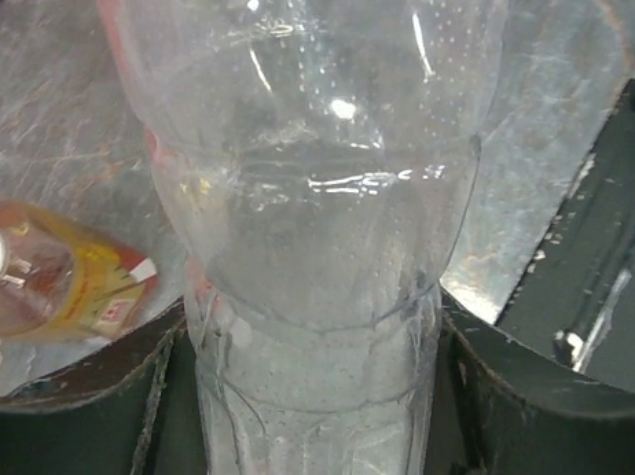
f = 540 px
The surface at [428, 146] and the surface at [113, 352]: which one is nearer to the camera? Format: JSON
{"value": "surface at [113, 352]"}

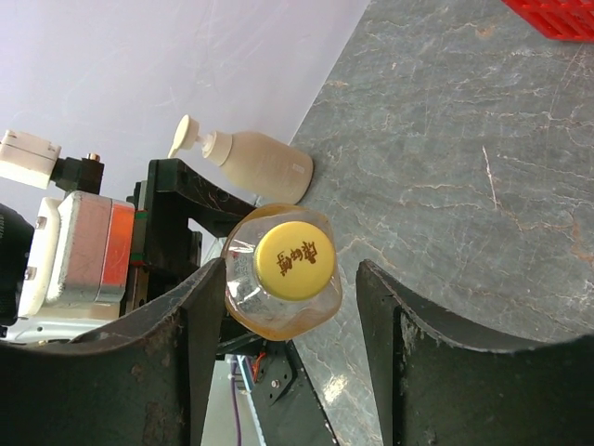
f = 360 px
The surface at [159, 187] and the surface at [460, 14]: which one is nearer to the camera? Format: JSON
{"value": "surface at [159, 187]"}

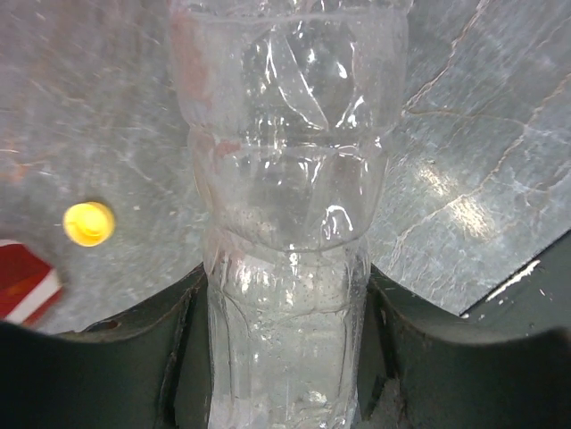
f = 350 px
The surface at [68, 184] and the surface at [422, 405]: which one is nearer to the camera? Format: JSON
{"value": "surface at [422, 405]"}

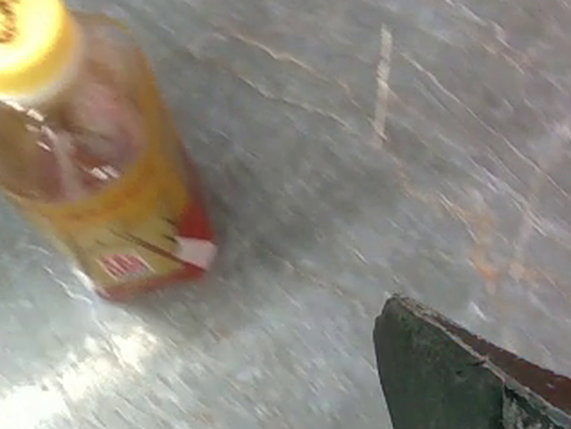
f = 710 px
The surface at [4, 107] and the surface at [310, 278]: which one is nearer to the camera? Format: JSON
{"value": "surface at [4, 107]"}

